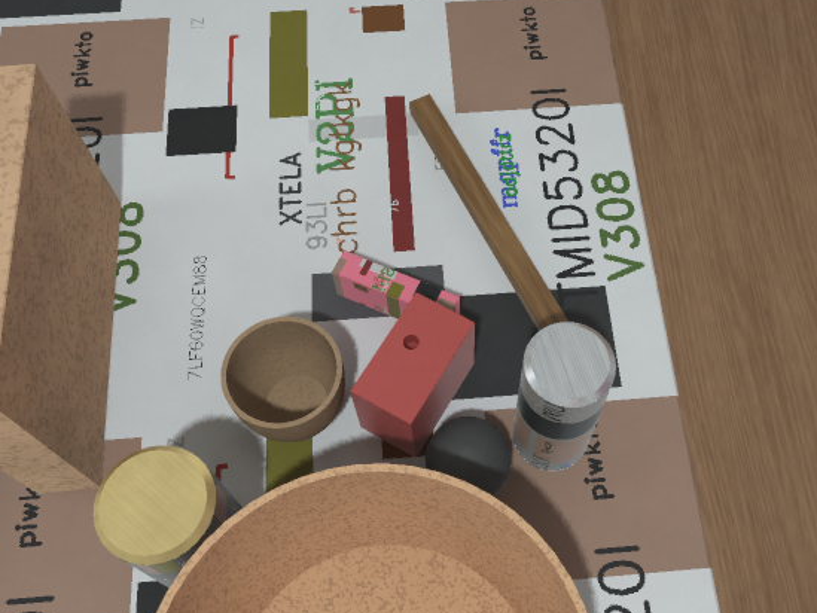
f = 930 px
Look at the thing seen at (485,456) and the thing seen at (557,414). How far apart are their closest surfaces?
0.008 m.

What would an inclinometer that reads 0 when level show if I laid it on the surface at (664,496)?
0 degrees.

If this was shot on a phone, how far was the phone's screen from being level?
26 degrees.

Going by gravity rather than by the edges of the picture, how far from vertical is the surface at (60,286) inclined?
0 degrees.

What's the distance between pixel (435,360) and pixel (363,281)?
0.098 m.

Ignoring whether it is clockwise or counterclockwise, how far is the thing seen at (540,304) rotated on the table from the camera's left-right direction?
65 degrees.

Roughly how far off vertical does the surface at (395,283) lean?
90 degrees.

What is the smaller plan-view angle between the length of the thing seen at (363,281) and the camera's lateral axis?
26 degrees.

